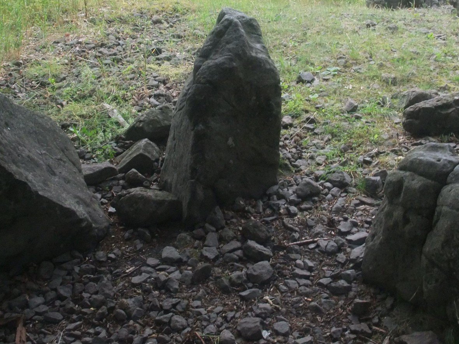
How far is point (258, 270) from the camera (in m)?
2.473
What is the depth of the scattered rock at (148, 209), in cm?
281.2
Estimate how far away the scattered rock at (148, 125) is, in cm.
361.9
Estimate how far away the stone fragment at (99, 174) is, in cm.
319.7
